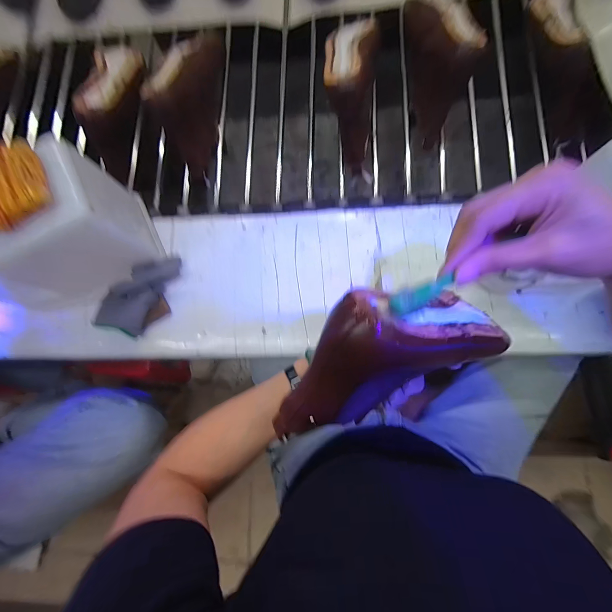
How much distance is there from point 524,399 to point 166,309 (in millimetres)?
597

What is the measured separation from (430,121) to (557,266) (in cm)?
46.6

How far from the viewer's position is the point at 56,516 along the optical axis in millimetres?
488

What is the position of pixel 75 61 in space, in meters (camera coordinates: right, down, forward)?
(-0.495, -0.524, 0.660)

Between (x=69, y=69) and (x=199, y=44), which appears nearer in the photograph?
(x=199, y=44)

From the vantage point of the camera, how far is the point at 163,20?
64.7 centimetres

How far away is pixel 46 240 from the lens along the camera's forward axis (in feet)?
1.235

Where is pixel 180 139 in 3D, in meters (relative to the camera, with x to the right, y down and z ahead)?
(-0.225, -0.297, 0.547)

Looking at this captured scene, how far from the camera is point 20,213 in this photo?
340mm

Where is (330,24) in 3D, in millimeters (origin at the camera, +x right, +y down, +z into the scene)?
(48, -568, 620)

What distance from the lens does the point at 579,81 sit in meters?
0.496

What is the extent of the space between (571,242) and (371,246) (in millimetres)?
309

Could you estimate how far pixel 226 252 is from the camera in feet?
1.644

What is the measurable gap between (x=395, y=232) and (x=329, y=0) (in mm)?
541

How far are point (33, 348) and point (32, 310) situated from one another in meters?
0.068

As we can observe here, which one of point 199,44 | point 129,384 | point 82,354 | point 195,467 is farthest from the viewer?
point 129,384

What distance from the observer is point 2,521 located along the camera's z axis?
0.499 metres

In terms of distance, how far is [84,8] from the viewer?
672 mm

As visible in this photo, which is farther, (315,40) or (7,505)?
(315,40)

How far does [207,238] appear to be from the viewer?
0.505 m

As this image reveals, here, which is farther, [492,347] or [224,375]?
[224,375]

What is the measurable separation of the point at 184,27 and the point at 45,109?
0.336 m

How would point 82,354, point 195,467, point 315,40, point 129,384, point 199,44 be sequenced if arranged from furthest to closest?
point 129,384 → point 315,40 → point 199,44 → point 82,354 → point 195,467
